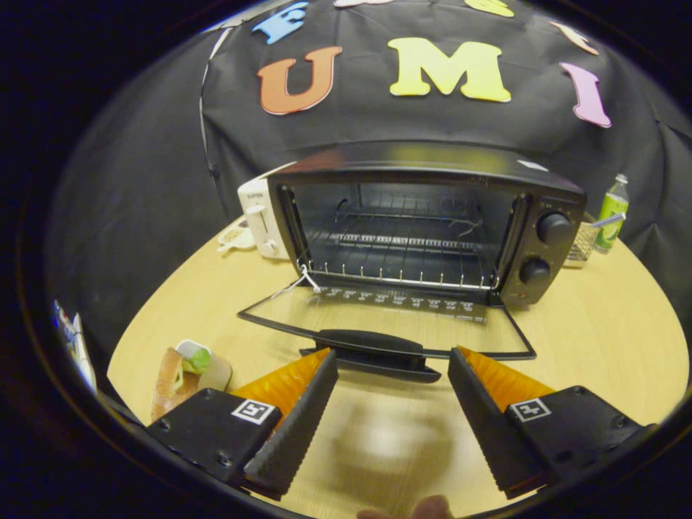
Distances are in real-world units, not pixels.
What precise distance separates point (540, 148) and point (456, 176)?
1.936 feet

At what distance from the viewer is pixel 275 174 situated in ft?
0.813

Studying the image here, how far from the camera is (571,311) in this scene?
211 mm

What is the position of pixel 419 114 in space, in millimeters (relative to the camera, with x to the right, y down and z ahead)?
(180, -478, 510)

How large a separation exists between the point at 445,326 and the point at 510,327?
9.1 centimetres

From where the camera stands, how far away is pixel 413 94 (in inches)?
18.80

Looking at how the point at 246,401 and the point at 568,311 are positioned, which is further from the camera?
the point at 568,311

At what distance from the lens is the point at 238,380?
22.2cm

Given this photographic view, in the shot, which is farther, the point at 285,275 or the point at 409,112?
the point at 409,112

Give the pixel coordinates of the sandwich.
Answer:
[179,375]

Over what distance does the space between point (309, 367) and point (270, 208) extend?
313 millimetres

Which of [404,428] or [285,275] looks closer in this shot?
[404,428]

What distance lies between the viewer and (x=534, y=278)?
0.627 feet

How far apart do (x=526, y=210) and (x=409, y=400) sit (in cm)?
24.9

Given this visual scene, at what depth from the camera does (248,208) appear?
37.8 cm

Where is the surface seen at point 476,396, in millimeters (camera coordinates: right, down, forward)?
(56, 75, 76)

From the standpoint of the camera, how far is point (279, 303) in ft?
1.106

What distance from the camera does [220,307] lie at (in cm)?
34.4
